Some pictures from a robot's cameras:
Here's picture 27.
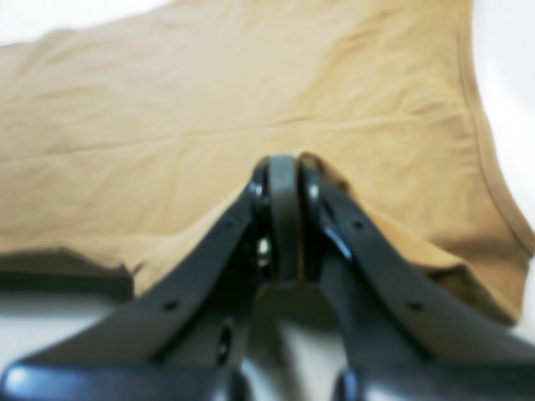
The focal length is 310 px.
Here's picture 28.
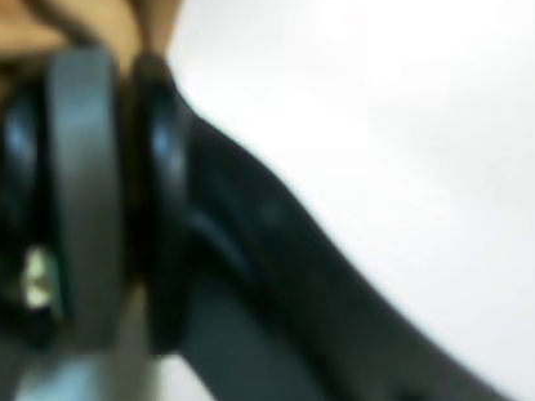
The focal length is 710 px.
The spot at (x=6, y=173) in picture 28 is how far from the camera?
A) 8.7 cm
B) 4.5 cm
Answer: A
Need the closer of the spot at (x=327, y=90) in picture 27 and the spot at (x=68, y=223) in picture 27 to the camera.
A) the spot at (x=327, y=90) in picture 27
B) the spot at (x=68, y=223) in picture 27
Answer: A
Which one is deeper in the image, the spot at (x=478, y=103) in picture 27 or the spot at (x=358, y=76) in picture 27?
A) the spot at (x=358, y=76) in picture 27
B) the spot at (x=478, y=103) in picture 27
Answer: A
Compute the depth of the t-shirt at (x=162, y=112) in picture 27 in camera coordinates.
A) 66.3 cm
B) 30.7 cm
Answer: B
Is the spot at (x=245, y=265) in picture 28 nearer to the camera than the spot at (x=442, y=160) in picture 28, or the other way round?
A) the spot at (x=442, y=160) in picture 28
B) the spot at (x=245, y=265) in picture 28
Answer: B
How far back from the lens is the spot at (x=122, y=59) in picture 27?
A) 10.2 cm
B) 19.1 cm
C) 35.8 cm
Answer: C
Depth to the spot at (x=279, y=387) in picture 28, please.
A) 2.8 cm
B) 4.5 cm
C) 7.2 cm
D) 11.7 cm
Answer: C
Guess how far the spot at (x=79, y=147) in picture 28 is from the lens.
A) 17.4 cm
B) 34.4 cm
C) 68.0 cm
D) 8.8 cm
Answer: D
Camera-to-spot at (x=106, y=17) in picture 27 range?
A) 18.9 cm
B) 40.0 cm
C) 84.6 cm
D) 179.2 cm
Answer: B
